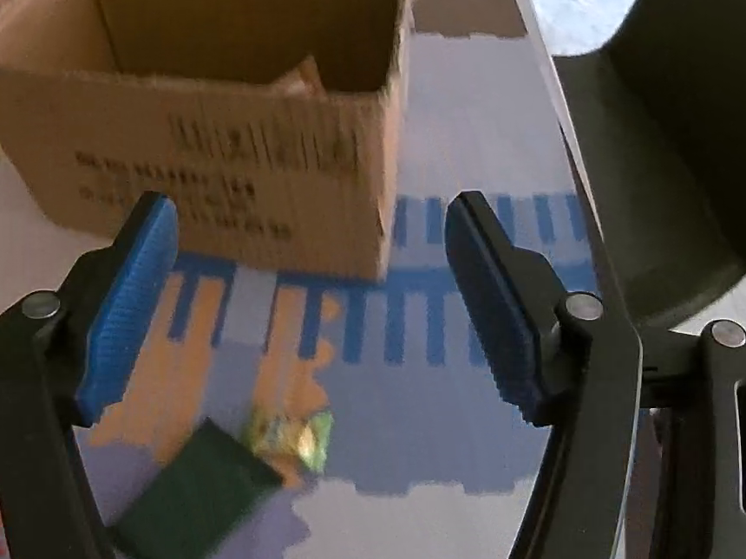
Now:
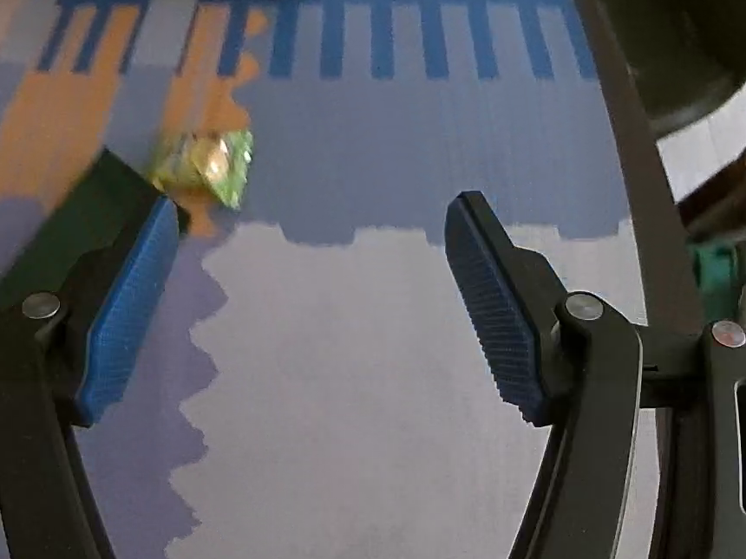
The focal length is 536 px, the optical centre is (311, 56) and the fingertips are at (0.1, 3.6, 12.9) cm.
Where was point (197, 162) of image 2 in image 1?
[291, 441]
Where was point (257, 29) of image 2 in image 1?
[330, 314]
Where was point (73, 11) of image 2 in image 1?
[164, 277]
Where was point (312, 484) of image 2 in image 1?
out of view
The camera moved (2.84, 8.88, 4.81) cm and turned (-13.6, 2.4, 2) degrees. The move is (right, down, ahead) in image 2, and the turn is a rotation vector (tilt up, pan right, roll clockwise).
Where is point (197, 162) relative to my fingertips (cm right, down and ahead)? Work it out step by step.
Match in image 1: (291, 441)
Lens distortion: too large to triangulate
Depth by eye ≈ 19.2 cm
Right of the camera ≈ -4.2 cm
Down from the camera ≈ 3.9 cm
Offset = (right, down, depth) − fingertips = (-4.2, 3.9, 19.2) − (0.1, 3.6, 12.9) = (-4.3, 0.3, 6.3) cm
Between the fingers? no
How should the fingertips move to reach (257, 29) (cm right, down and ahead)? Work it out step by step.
Match in image 1: (330, 314)
Lens distortion: too large to triangulate
Depth by eye ≈ 25.2 cm
Right of the camera = (x − centre x) × depth / focal length = (257 − 311) × 25.2 / 536 = -2.5 cm
Down from the camera = (y − centre y) × depth / focal length = (29 − 56) × 25.2 / 536 = -1.3 cm
Offset = (right, down, depth) − fingertips = (-2.5, -1.3, 25.2) − (0.1, 3.6, 12.9) = (-2.6, -4.9, 12.3) cm
Between the fingers? no
